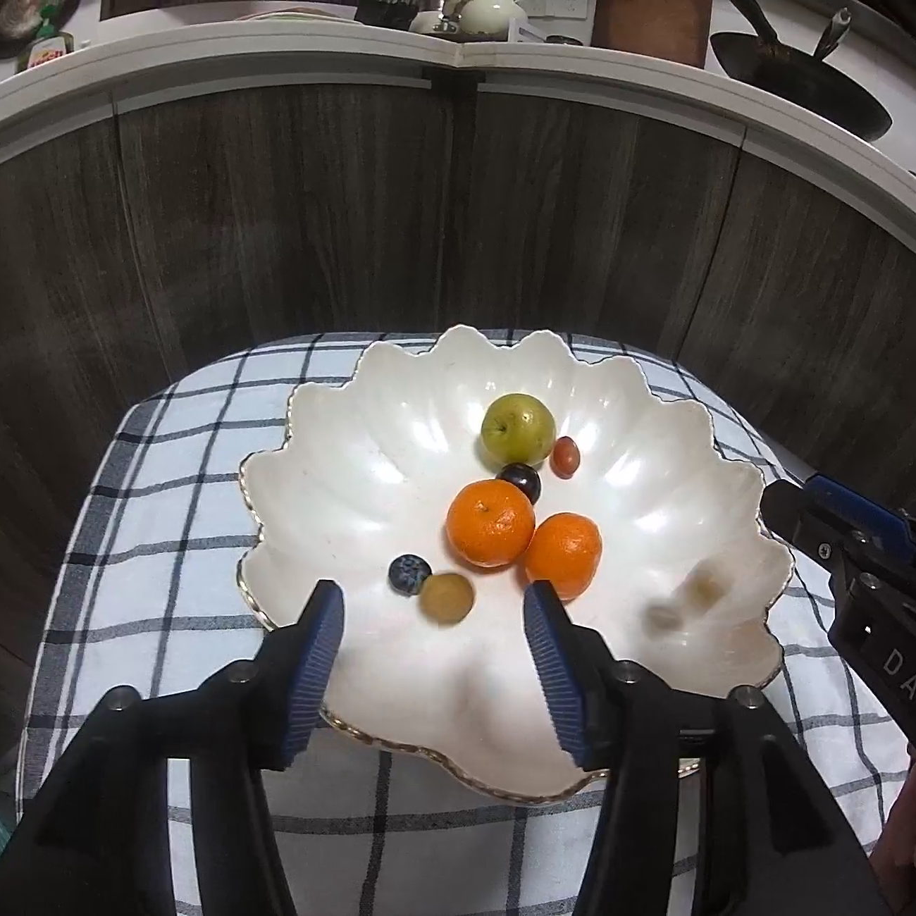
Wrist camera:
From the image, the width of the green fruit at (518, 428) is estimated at 4.7 cm.
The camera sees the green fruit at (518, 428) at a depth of 25.6 cm.
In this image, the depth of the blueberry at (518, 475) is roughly 24.8 cm.
